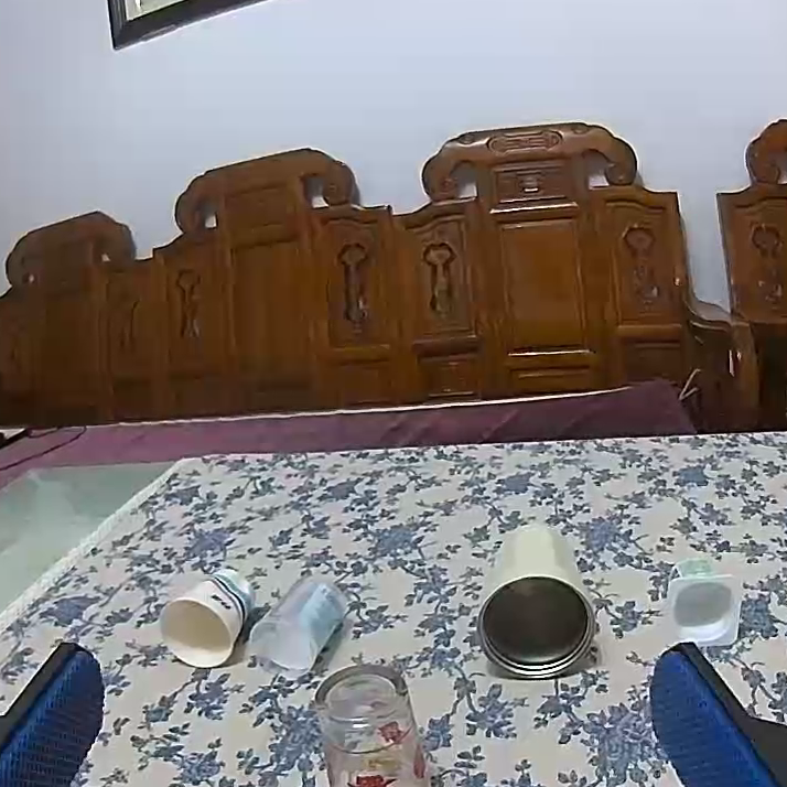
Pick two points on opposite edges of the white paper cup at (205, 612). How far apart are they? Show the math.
True span ≈ 6.5 cm
Endpoints: (183, 590), (236, 643)
Span in the image = sqrt((236 - 183)^2 + (643 - 590)^2) = 75 px
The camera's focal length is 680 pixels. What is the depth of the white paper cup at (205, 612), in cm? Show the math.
Distance from the camera = focal length * true span / span in the image = 680 * 6.5 / 75 = 58.9 cm
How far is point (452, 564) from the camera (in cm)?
69.3
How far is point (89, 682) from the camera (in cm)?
10.8
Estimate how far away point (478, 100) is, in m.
1.499
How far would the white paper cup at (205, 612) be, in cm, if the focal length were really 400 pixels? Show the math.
Distance from the camera = focal length * true span / span in the image = 400 * 6.5 / 75 = 34.7 cm
